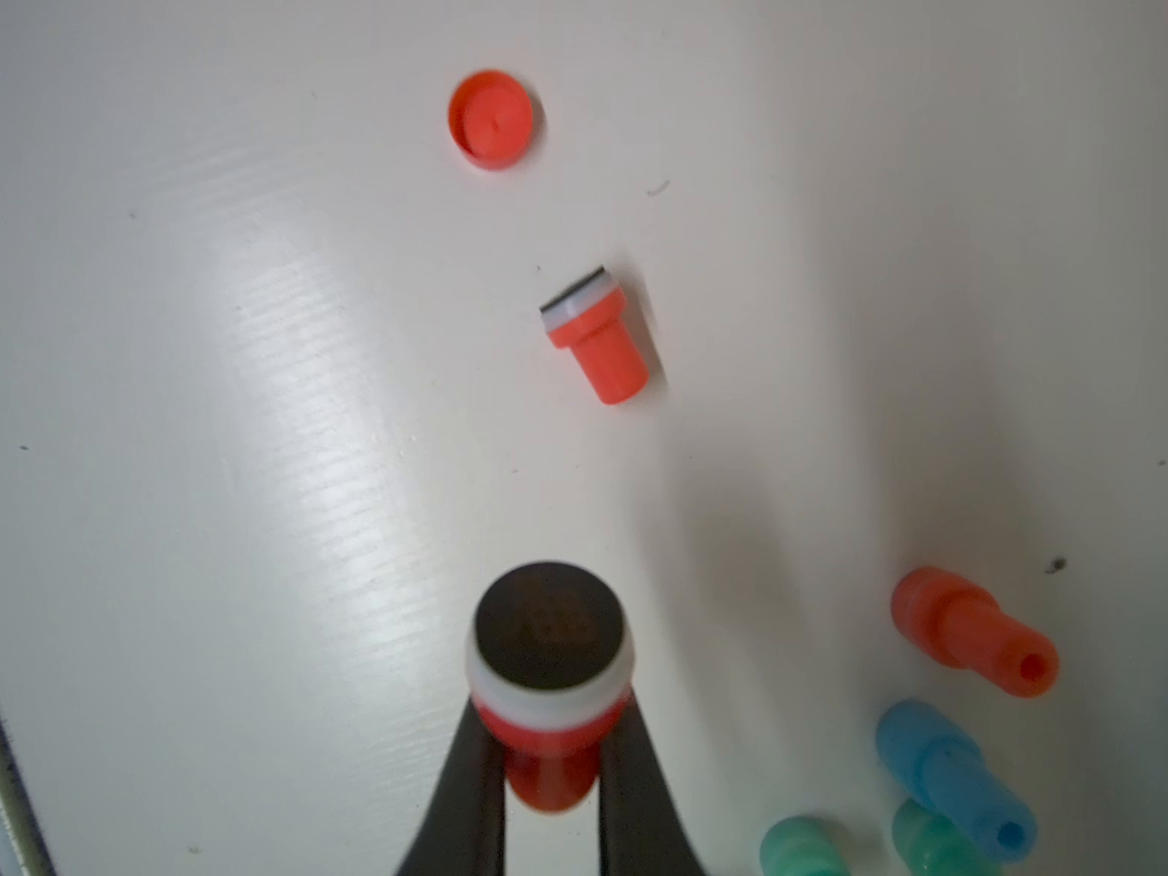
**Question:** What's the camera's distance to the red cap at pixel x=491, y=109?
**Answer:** 16 centimeters

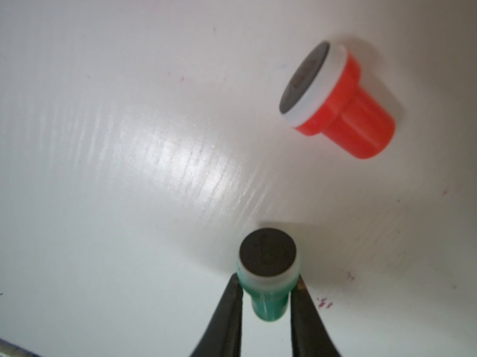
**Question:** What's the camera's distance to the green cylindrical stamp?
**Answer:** 9 centimeters

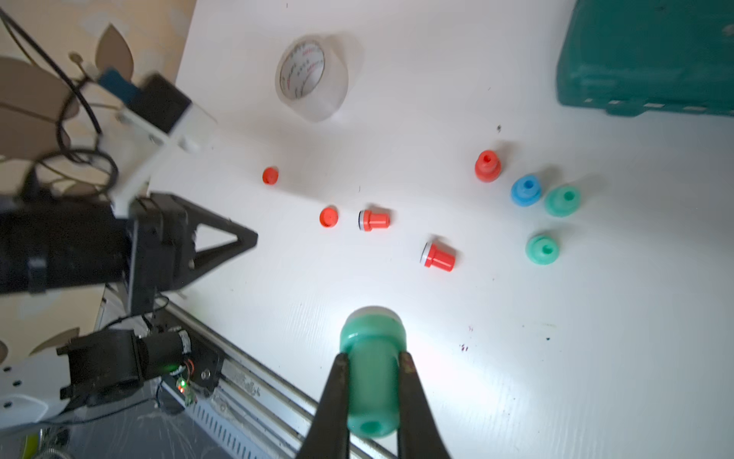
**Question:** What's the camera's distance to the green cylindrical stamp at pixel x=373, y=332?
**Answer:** 9 centimeters

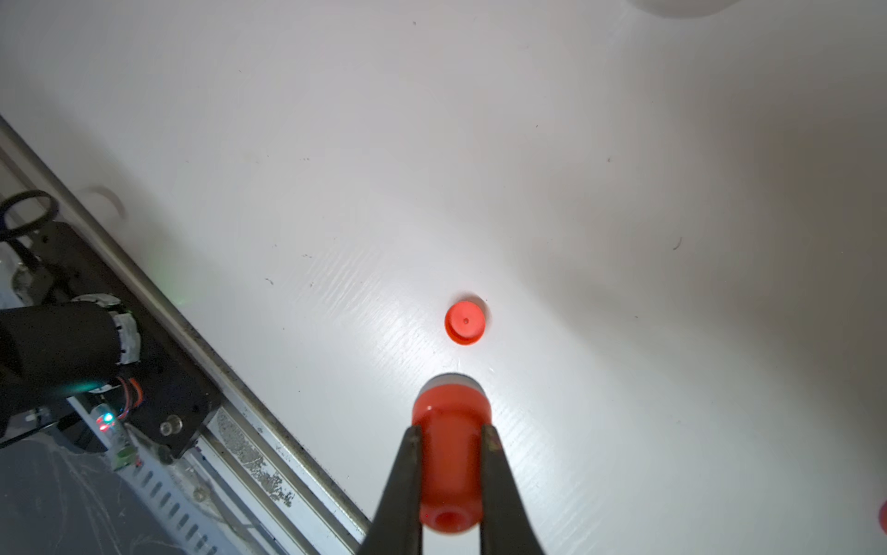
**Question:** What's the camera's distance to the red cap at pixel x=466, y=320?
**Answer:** 21 centimeters

